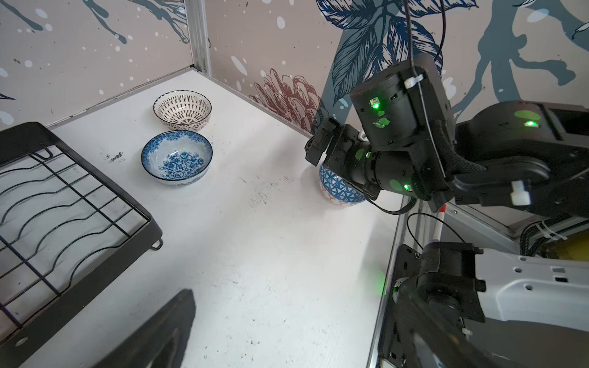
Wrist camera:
With x increasing rightward, is the step dx from the image centre to the blue floral bowl near (x=176, y=157) positive?

No.

Which side should I shove the blue floral bowl near (x=176, y=157) from, right or left, so it slides out of the frame across the more distant side edge?

Left.

